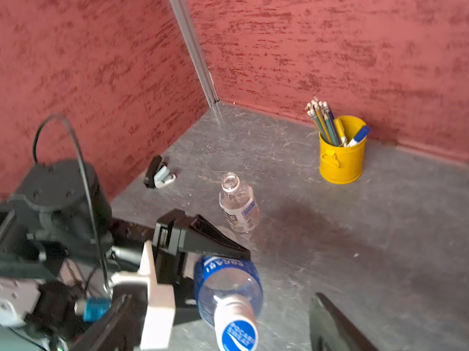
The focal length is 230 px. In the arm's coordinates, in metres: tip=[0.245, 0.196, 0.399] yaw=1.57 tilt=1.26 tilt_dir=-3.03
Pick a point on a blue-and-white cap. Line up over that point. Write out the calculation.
Blue-and-white cap: pixel (235, 326)
Where the gripper would land: below the image
Error right in the image ≈ -0.016 m
Error up in the image ≈ 0.014 m
Image right, in the arm's axes = (cos(yaw), sin(yaw)) = (cos(1.57), sin(1.57)) = (0.001, 1.000)
Image up, in the arm's axes = (-sin(yaw), cos(yaw)) = (-1.000, 0.001)
Move = error right * image right + error up * image up = -0.016 * (0.001, 1.000) + 0.014 * (-1.000, 0.001) = (-0.014, -0.016) m
Goal = tip + move = (0.245, 0.196) + (-0.014, -0.016) = (0.231, 0.180) m
Length of the move = sqrt((-0.014)^2 + (-0.016)^2) = 0.021 m
Lined up already (within 0.02 m)? 0.021 >= 0.02, so no
